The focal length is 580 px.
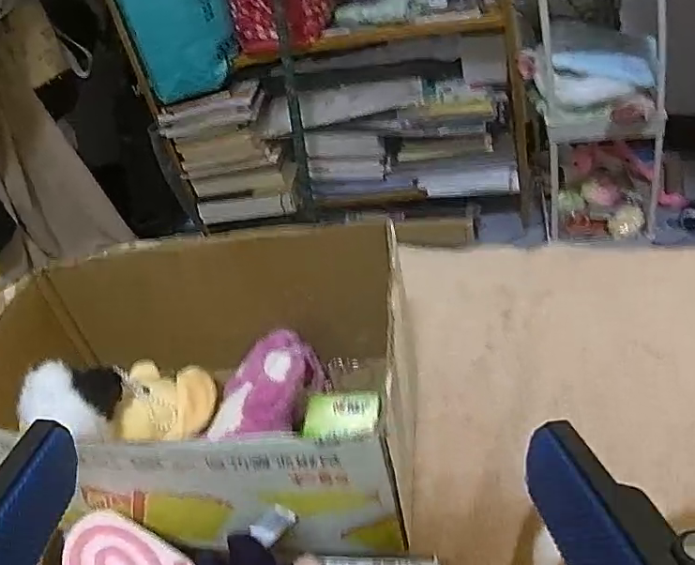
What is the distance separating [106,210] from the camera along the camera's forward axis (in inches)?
43.02

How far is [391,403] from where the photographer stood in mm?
231

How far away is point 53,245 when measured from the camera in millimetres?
1118

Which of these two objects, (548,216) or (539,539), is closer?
(539,539)

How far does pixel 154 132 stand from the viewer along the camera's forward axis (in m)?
1.082

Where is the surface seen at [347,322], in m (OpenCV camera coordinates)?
(0.000, 0.025, 0.357)

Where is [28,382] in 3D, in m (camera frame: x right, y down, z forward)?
(-0.180, 0.058, 0.290)

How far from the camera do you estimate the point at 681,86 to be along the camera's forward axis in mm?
1116

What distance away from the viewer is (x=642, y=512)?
0.258ft

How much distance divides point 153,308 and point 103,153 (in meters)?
0.906

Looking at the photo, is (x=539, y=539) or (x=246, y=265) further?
(x=246, y=265)

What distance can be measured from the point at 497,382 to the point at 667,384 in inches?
4.35

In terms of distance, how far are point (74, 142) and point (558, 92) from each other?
91.4 cm

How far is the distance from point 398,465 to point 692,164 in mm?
1210

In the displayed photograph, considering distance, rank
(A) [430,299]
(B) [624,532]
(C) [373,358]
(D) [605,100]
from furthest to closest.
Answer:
(D) [605,100] > (A) [430,299] > (C) [373,358] > (B) [624,532]

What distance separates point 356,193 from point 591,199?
445mm

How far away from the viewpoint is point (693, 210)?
96.9 centimetres

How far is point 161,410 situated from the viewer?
1.082ft

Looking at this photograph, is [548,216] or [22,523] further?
[548,216]

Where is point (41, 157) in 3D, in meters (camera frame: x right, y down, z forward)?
(-0.595, -0.244, 1.002)

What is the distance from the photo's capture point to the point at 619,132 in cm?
78.8

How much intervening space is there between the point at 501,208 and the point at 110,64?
0.853m

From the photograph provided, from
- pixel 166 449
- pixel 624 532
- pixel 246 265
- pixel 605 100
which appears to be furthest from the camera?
pixel 605 100
